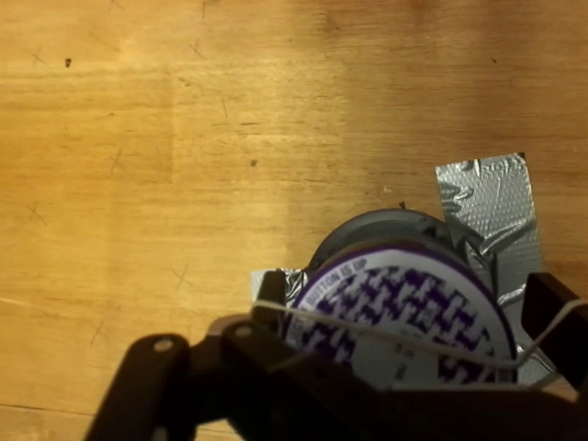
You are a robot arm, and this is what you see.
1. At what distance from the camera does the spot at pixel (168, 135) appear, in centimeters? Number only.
28.8
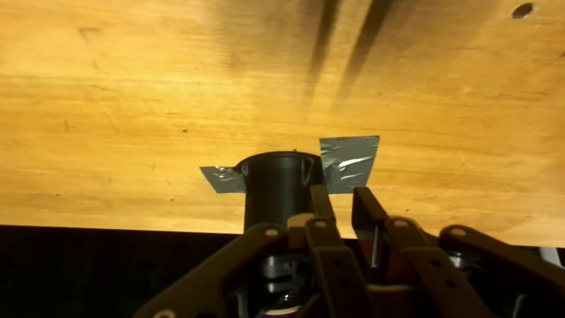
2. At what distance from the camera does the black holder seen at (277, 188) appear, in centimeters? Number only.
30.0
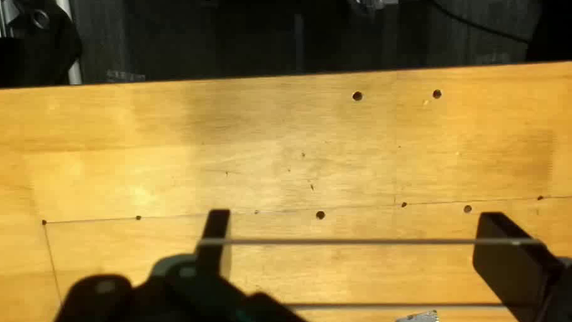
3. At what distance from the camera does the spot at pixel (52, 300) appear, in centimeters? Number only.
51.5
